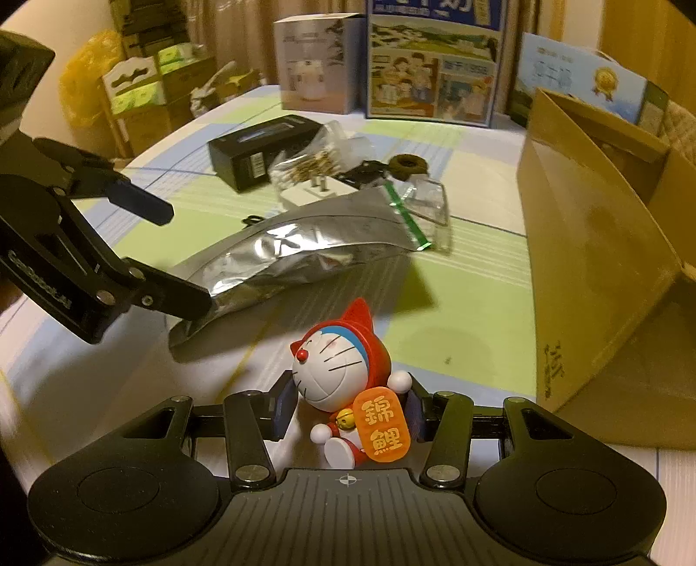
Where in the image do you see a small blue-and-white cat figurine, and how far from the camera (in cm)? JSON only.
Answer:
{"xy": [335, 370], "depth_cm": 11.8}

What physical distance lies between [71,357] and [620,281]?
35.1cm

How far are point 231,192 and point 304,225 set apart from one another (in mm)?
203

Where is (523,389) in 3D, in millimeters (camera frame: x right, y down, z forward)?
(111, 54, 176)

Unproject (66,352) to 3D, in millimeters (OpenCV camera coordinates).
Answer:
(-229, 41, 193)

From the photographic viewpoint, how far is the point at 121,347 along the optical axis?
199mm

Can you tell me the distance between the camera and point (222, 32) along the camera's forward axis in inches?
48.27

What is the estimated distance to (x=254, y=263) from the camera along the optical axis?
0.577ft

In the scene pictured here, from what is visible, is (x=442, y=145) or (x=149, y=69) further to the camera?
(x=149, y=69)

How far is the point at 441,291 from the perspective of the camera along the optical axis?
0.233m

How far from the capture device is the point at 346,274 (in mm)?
243

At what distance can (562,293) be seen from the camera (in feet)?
0.551

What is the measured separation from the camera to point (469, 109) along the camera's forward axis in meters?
0.452

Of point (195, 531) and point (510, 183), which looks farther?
point (510, 183)

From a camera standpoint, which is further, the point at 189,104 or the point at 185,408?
the point at 189,104

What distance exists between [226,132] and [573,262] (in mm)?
528

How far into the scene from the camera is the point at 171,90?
88.6 centimetres

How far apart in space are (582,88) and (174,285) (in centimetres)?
60.7
